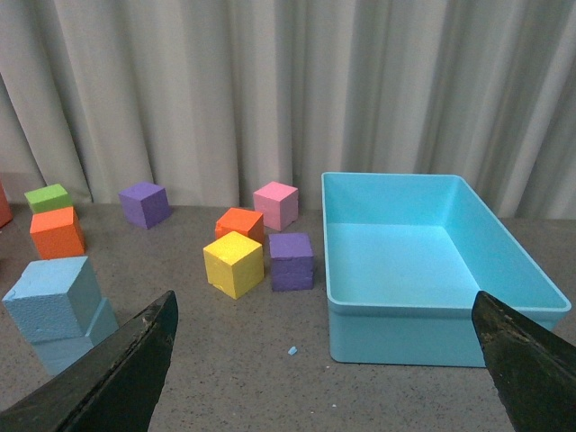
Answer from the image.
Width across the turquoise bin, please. around 27.9 cm
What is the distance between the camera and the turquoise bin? around 35.3 cm
